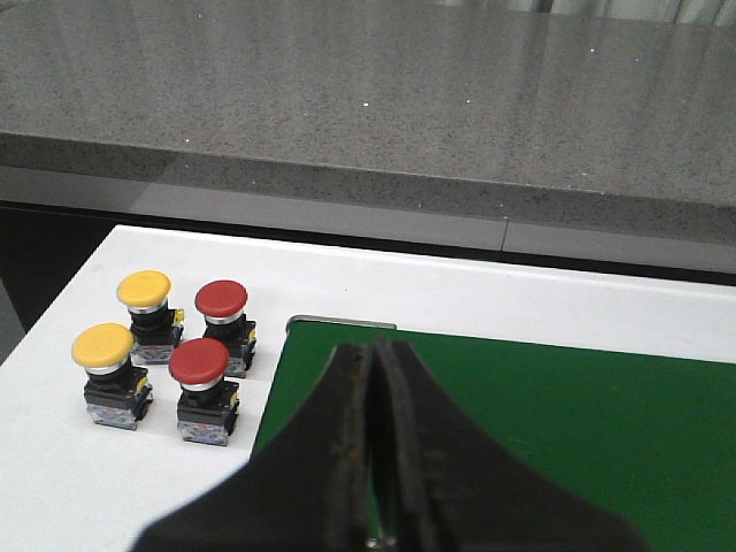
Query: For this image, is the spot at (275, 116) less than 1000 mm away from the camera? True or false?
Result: True.
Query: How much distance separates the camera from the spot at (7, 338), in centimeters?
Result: 77.2 cm.
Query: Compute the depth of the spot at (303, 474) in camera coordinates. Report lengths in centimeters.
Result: 6.6 cm.
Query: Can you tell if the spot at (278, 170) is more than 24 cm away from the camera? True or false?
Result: True.
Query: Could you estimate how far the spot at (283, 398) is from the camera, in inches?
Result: 13.9 in.
